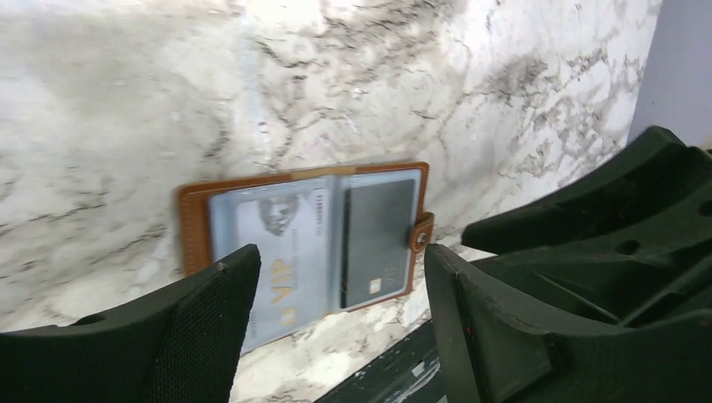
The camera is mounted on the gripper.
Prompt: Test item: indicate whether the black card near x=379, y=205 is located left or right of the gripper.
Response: Right.

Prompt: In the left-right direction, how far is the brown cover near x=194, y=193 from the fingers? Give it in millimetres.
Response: That's 68 millimetres left.

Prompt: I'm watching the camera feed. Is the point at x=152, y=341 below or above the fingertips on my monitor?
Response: The point at x=152, y=341 appears below the fingertips in the image.

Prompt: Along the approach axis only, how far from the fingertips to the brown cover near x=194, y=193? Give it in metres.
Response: 0.030 metres.

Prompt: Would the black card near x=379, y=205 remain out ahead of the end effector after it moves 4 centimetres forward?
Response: yes

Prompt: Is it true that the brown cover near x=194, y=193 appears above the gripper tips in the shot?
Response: Yes.

